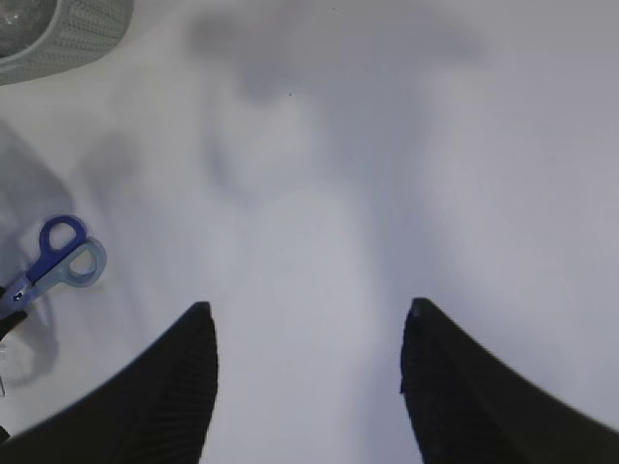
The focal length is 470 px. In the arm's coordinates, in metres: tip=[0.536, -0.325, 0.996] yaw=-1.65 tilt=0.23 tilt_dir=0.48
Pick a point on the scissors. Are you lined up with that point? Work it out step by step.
Scissors: at (53, 262)
Spot straight below the gripper: (338, 185)
Gap right in the image ≈ -0.195 m
Gap up in the image ≈ -0.055 m
Image right, in the arm's axes = (cos(yaw), sin(yaw)) = (cos(-1.65), sin(-1.65)) = (-0.079, -0.997)
Image up, in the arm's axes = (-sin(yaw), cos(yaw)) = (0.997, -0.079)
Move = gap right × image right + gap up × image up = -0.195 × (-0.079, -0.997) + (-0.055) × (0.997, -0.079) = (-0.039, 0.199) m
Goal = tip + move = (0.536, -0.325) + (-0.039, 0.199) = (0.497, -0.126) m
Length of the move = √((-0.039)² + 0.199²) = 0.203 m
Lined up (within 0.02 m)? 0.203 ≥ 0.02, so no
